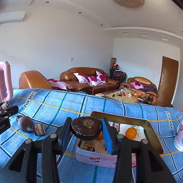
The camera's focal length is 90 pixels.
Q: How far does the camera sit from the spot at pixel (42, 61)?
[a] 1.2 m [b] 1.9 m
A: [b] 1.9 m
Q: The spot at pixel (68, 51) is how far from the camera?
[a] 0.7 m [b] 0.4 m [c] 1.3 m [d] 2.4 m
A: [d] 2.4 m
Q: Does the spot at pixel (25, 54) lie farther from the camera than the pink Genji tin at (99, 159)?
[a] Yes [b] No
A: [a] Yes
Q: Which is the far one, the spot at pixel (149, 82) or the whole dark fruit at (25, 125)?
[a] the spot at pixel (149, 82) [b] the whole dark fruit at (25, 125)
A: [a] the spot at pixel (149, 82)
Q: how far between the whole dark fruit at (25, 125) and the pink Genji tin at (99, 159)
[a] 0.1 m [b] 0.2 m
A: [b] 0.2 m
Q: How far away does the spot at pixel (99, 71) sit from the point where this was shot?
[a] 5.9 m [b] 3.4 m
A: [b] 3.4 m
